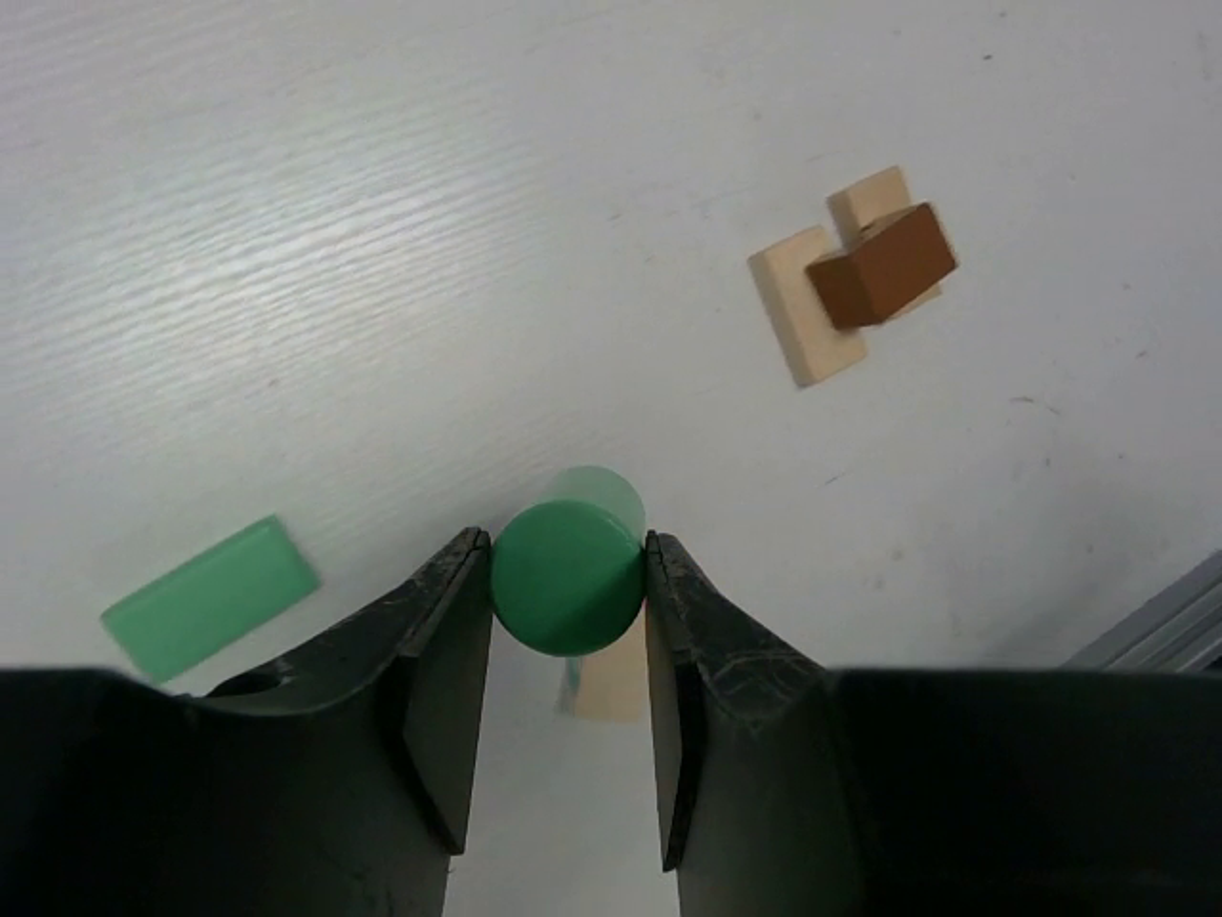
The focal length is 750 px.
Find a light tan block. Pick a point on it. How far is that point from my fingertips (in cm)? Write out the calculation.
Where the fingertips would meet: at (569, 550), depth ≈ 14.9 cm
Light tan block: at (816, 348), depth ≈ 31.4 cm
Forward = object depth - fingertip depth = 31.4 - 14.9 = 16.5 cm
Right of the fingertips ≈ 9.7 cm
Down from the fingertips ≈ -6.6 cm
Total distance = √(forward² + right² + down²) = √(16.5² + 9.7² + (-6.6)²) = 20.2 cm
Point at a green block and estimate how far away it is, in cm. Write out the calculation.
Pixel: (249, 577)
Edges: (187, 563), (234, 640)
Size in pixels = √((234 - 187)² + (640 - 563)²) = 90 px
Real size ≈ 3.0 cm
Depth = focal length · real size / size in pixels = 750 · 3.0 / 90 = 25.0 cm
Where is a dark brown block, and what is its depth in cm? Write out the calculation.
Pixel: (902, 256)
Edges: (825, 307), (942, 232)
Size in pixels = √((942 - 825)² + (307 - 232)²) = 139 px
Real size ≈ 5.2 cm
Depth = focal length · real size / size in pixels = 750 · 5.2 / 139 = 28.1 cm
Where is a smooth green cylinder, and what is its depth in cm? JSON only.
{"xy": [569, 553], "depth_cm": 14.0}
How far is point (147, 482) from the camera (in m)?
0.25
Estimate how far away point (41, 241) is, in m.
0.24
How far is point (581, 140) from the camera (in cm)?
28.9
